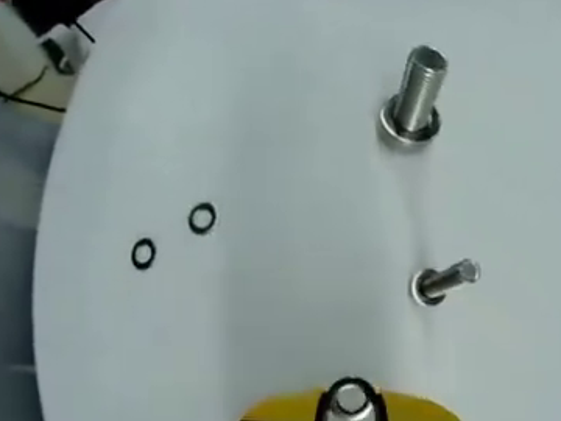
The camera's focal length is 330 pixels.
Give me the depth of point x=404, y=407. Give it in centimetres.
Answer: 8.4 cm
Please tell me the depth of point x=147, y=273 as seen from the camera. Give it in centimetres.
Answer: 18.4 cm
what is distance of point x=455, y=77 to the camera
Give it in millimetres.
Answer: 199 mm
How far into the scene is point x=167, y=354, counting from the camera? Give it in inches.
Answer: 6.5 in
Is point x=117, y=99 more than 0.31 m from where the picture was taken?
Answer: no
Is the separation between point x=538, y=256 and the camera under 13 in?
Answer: yes
